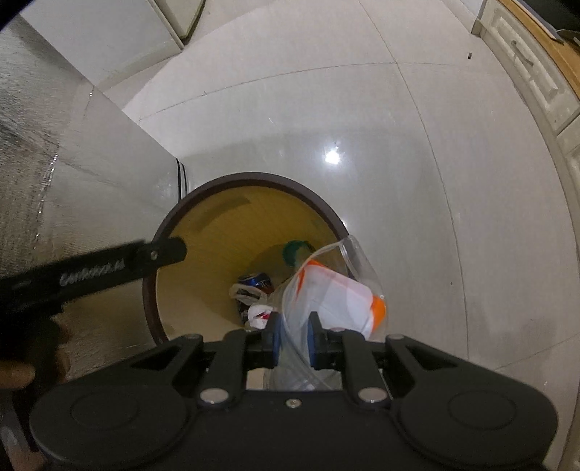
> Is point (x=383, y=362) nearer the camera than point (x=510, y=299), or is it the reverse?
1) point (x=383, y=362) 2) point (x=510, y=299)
1) point (x=383, y=362)
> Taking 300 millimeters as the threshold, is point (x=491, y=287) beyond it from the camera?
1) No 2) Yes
2) Yes
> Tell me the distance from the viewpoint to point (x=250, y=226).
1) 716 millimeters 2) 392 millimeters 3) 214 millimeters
2) 392 millimeters
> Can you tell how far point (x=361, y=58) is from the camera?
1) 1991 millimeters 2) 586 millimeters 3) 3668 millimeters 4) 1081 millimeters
2) 586 millimeters
